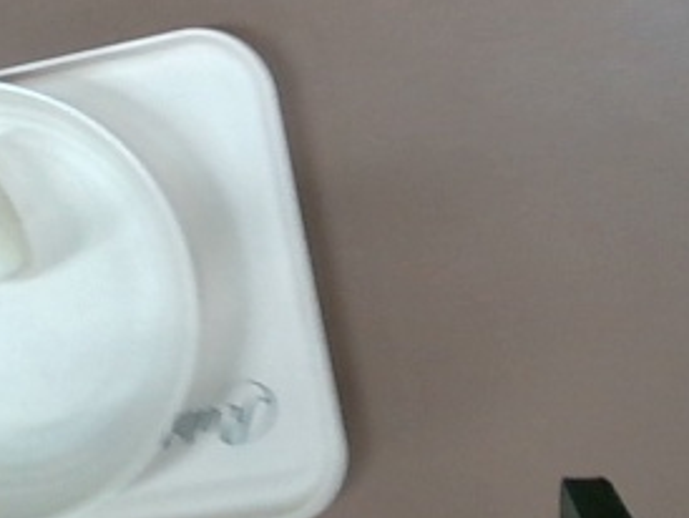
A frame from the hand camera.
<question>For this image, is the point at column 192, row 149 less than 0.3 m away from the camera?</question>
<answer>no</answer>
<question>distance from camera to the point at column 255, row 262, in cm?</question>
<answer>roughly 43.0 cm</answer>
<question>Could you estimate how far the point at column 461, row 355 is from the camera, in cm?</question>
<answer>roughly 42.8 cm</answer>
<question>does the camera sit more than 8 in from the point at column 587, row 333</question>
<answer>yes</answer>
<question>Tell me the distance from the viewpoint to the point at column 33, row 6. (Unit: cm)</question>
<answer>roughly 42.7 cm</answer>
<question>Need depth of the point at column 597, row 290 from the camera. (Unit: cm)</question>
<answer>roughly 41.7 cm</answer>
